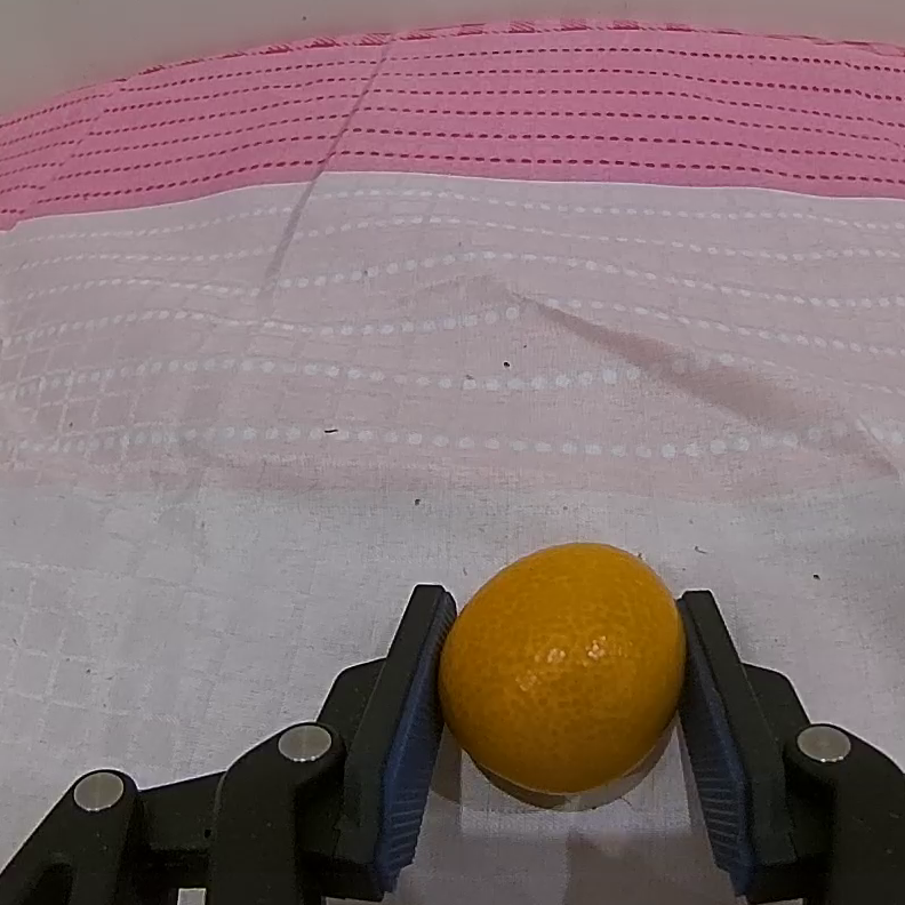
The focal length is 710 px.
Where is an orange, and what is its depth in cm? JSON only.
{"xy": [561, 665], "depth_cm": 9.6}
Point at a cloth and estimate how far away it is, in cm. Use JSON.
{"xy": [142, 382], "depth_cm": 16.3}
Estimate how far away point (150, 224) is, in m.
0.214
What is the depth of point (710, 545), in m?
0.137
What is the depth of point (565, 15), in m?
0.312
